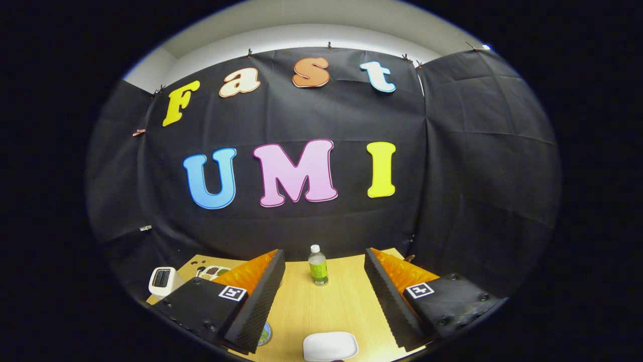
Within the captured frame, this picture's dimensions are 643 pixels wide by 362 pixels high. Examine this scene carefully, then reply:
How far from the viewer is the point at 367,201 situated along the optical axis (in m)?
0.752

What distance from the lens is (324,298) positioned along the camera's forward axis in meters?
0.443

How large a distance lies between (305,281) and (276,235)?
0.943 ft

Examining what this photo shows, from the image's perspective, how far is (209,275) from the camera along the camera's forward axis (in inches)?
19.12

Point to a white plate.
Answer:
(330, 346)

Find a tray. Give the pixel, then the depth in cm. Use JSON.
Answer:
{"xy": [214, 272], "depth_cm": 51.5}

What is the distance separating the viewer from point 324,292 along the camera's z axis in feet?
1.558

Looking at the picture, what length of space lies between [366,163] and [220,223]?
0.778 metres

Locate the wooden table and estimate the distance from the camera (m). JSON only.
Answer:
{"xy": [342, 306], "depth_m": 0.395}

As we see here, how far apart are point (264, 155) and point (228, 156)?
0.575ft

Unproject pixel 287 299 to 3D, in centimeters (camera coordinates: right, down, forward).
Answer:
(-13.0, 44.5, 43.2)

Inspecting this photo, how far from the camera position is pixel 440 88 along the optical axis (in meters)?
0.558

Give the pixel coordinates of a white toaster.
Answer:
(164, 282)

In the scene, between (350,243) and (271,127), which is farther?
(350,243)

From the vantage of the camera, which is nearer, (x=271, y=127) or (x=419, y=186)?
(x=271, y=127)

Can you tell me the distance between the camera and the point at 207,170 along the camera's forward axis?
2.078 feet

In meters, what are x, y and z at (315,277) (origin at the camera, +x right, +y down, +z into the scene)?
(-0.033, 0.362, 0.502)

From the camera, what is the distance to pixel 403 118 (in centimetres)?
69.8

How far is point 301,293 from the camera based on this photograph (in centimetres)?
47.0

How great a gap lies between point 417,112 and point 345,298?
3.358 feet

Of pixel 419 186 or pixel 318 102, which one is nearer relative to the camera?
pixel 318 102
